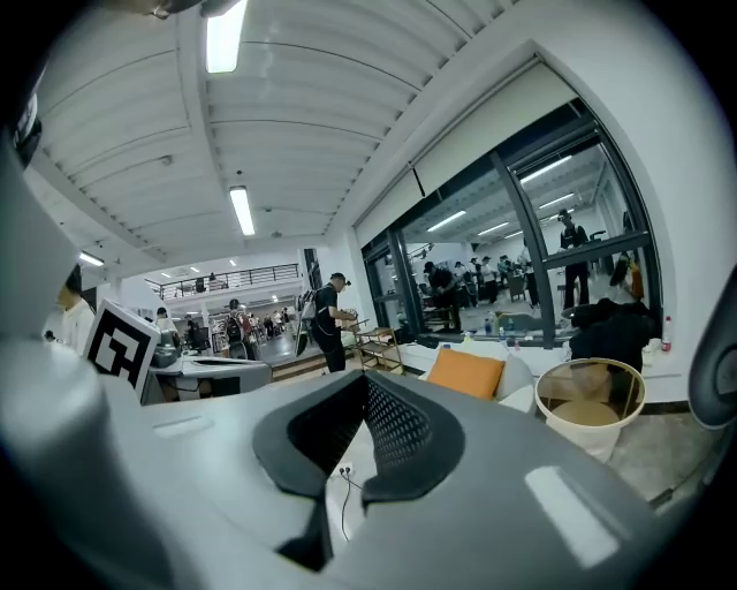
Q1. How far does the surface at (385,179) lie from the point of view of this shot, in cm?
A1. 206.4 cm

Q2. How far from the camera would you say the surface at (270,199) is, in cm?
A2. 225.4 cm

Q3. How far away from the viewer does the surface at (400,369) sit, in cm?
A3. 217.5 cm

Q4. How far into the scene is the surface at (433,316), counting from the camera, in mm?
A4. 2804 mm

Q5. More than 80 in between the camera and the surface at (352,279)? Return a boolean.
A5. True

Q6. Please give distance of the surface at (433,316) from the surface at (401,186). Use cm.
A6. 205.2 cm

